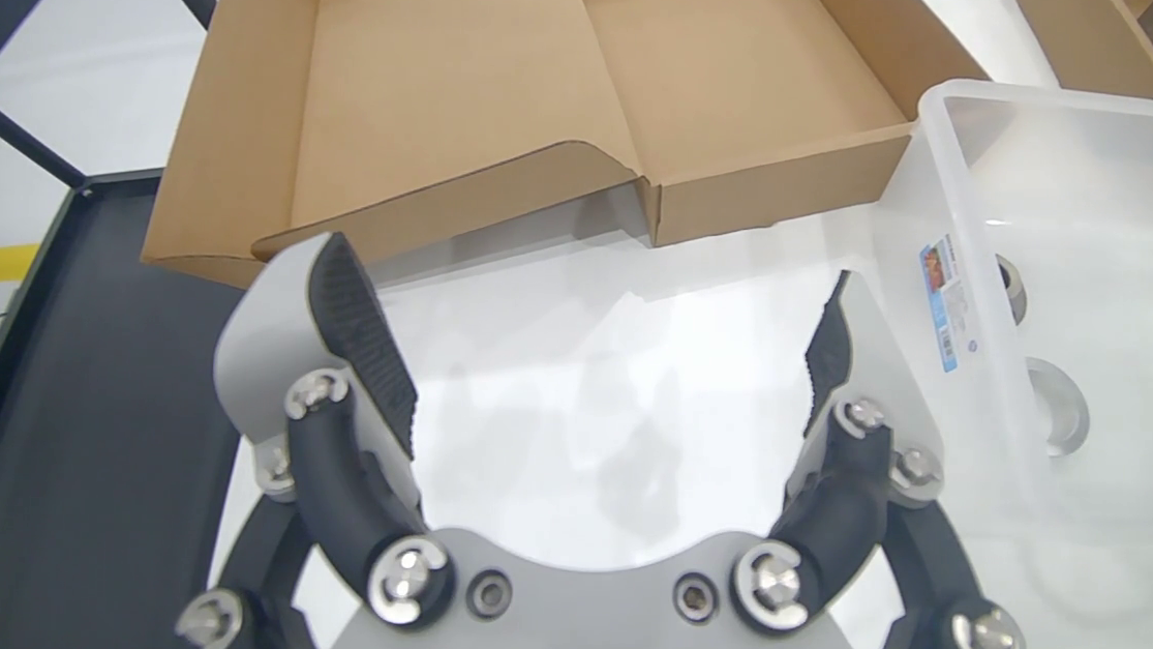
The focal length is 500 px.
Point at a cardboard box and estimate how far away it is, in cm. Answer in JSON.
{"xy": [408, 72], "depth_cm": 31.8}
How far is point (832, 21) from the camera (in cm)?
37.8
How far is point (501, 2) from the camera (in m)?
0.331
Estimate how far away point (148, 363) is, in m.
0.313
